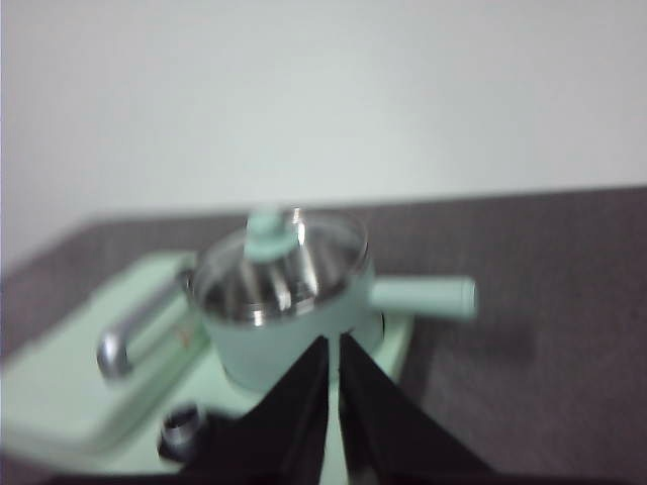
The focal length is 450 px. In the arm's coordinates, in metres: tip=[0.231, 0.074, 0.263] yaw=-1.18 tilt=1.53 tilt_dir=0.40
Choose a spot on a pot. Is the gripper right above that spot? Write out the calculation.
Pot: at (288, 280)
Going straight down, the gripper lands: below the image
Gap right in the image ≈ -0.055 m
Gap up in the image ≈ 0.204 m
Image right, in the arm's axes = (cos(yaw), sin(yaw)) = (cos(-1.18), sin(-1.18)) = (0.381, -0.925)
Image up, in the arm's axes = (-sin(yaw), cos(yaw)) = (0.925, 0.381)
Move = gap right × image right + gap up × image up = -0.055 × (0.381, -0.925) + 0.204 × (0.925, 0.381) = (0.168, 0.129) m
New position = tip + move = (0.231, 0.074) + (0.168, 0.129) = (0.399, 0.203) m
Distance to move = √(0.168² + 0.129²) = 0.212 m
Lined up (within 0.02 m)? 0.212 ≥ 0.02, so no
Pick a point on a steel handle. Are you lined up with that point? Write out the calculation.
Steel handle: at (115, 366)
Going straight down, the gripper lands: below the image
Gap right in the image ≈ -0.210 m
Gap up in the image ≈ 0.196 m
Image right, in the arm's axes = (cos(yaw), sin(yaw)) = (cos(-1.18), sin(-1.18)) = (0.381, -0.925)
Image up, in the arm's axes = (-sin(yaw), cos(yaw)) = (0.925, 0.381)
Move = gap right × image right + gap up × image up = -0.210 × (0.381, -0.925) + 0.196 × (0.925, 0.381) = (0.101, 0.269) m
New position = tip + move = (0.231, 0.074) + (0.101, 0.269) = (0.332, 0.343) m
Distance to move = √(0.101² + 0.269²) = 0.287 m
Lined up (within 0.02 m)? 0.287 ≥ 0.02, so no
